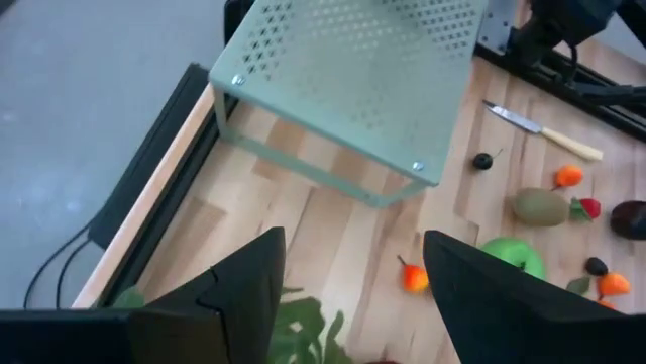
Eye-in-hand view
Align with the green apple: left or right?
right
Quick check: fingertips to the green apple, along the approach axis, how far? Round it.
23 cm
